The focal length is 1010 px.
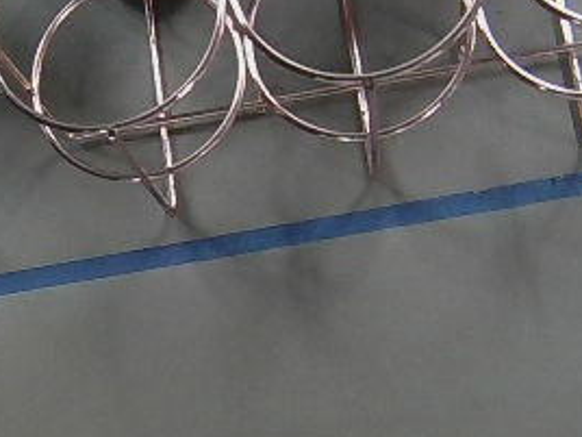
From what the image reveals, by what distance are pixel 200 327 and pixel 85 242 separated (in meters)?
0.07

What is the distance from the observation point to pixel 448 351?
0.42 metres

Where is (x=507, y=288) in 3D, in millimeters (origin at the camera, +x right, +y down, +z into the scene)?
(87, 29, 426)

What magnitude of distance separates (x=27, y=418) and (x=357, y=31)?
224 millimetres

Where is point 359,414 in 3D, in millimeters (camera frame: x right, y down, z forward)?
(28, 80, 417)

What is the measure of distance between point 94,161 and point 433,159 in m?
0.15

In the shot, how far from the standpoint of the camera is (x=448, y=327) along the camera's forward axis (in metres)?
0.42

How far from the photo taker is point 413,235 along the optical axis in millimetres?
434

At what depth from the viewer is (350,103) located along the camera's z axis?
450 mm

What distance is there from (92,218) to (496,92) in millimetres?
182

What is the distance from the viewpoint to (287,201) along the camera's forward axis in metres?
0.44

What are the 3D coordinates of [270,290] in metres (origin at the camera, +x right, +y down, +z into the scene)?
(-0.009, 0.031, 0.432)

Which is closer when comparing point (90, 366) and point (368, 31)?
point (90, 366)

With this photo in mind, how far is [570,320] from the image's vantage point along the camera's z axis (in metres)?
0.42

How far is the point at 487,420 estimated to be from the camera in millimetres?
413

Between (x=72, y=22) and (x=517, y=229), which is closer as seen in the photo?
(x=517, y=229)

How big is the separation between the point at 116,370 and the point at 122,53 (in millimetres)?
146

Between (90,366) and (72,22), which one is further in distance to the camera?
(72,22)

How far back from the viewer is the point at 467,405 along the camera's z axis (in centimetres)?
41.5

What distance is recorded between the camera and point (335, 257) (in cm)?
43.4

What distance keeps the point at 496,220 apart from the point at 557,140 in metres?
0.04
